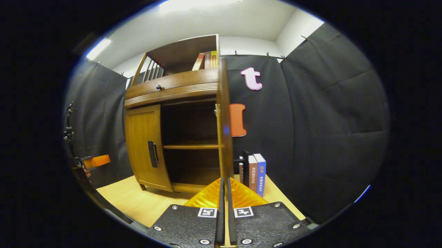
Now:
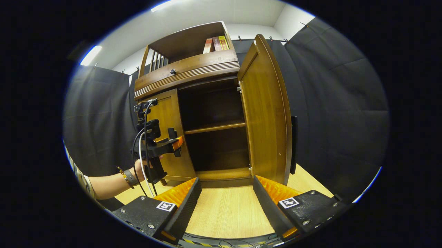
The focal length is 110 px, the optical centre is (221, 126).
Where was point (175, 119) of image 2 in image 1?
[156, 133]
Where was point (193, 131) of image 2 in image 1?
[171, 147]
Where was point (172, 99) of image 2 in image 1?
[155, 114]
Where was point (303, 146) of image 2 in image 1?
[286, 166]
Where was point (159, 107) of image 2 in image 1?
[143, 120]
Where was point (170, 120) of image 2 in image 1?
[152, 133]
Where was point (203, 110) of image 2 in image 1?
[188, 125]
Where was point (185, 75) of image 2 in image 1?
[170, 92]
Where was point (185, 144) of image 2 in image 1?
[163, 157]
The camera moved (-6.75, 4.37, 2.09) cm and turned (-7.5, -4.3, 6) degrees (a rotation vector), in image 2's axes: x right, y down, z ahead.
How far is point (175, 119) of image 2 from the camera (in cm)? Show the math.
In image 1: (156, 133)
Lens distortion: too large to triangulate
Depth by eye ≈ 47.2 cm
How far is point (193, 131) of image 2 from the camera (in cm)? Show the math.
In image 1: (171, 147)
Lens distortion: too large to triangulate
Depth by eye ≈ 47.4 cm
